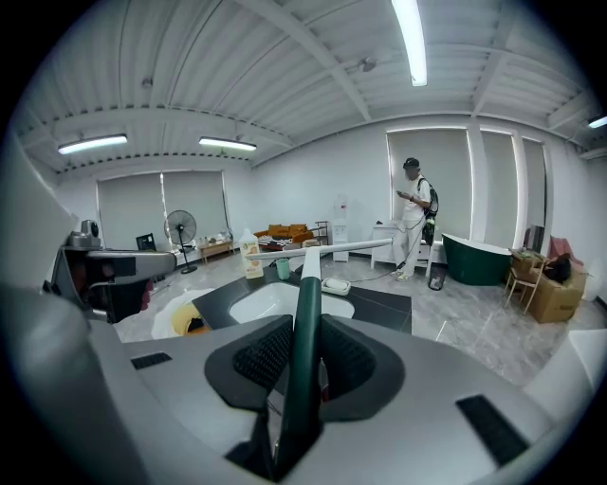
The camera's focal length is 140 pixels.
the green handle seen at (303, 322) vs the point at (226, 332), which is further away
That would be the green handle seen at (303, 322).
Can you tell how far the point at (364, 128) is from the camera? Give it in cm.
About 246.7 centimeters.
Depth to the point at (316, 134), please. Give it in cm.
The camera is 295.2 centimeters from the point at (316, 134).
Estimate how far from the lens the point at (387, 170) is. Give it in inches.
Roughly 98.1 inches.
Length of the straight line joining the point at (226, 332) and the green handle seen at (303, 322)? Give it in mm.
approx 57 millimeters
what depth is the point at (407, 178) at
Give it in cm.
Depth: 169.1 centimeters.
